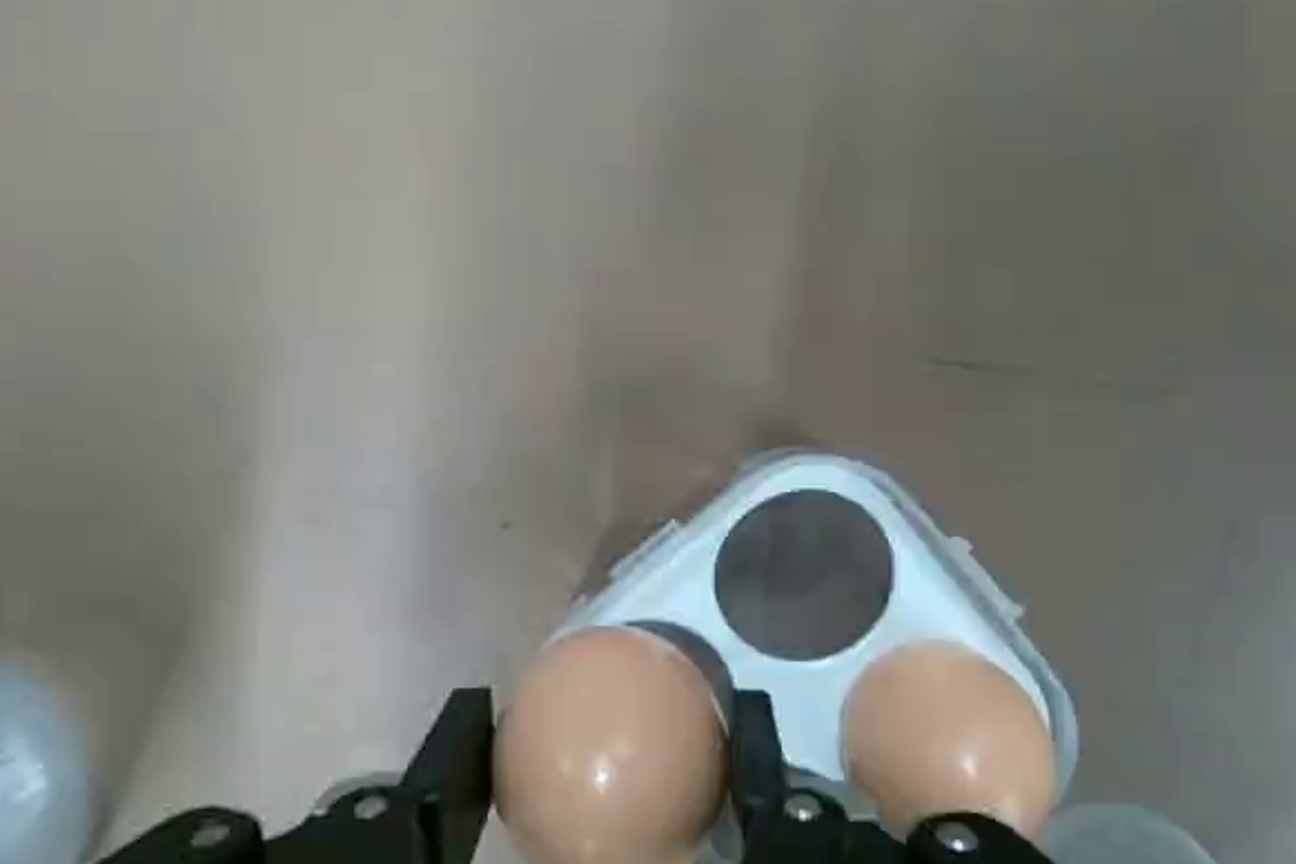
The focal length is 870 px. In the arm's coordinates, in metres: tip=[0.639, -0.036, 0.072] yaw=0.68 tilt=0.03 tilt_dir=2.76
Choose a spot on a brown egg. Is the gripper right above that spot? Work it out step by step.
Brown egg: pixel (609, 771)
Going straight down, the gripper lands at: (615, 740)
Offset right in the picture ~ 0.001 m
Offset up in the picture ~ 0.006 m, after correcting for the viewing angle (in raw pixels, the point is below the landing spot)
Picture right, in the arm's axes = (cos(yaw), sin(yaw)) = (cos(0.68), sin(0.68)) = (0.778, 0.629)
Picture up, in the arm's axes = (-sin(yaw), cos(yaw)) = (-0.629, 0.778)
Move = offset right * picture right + offset up * picture up = 0.001 * (0.778, 0.629) + 0.006 * (-0.629, 0.778) = (-0.003, 0.005) m
Target = tip + move = (0.639, -0.036) + (-0.003, 0.005) = (0.636, -0.031) m
Distance to move = sqrt((-0.003)**2 + 0.005**2) = 0.006 m
Lined up (within 0.02 m)? 0.006 < 0.02, so yes
